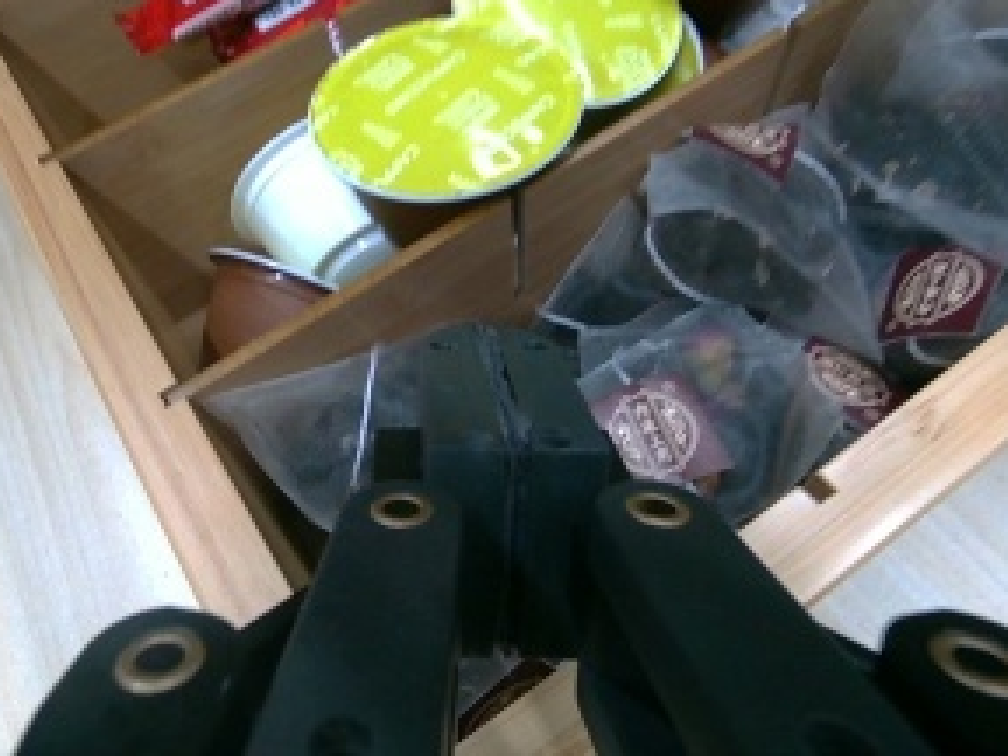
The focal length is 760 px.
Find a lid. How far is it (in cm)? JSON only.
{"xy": [446, 110], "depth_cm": 14.2}
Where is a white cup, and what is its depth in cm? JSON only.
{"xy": [299, 215], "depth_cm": 17.4}
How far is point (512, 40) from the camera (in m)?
0.153
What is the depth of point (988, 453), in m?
0.103
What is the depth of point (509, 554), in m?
0.082
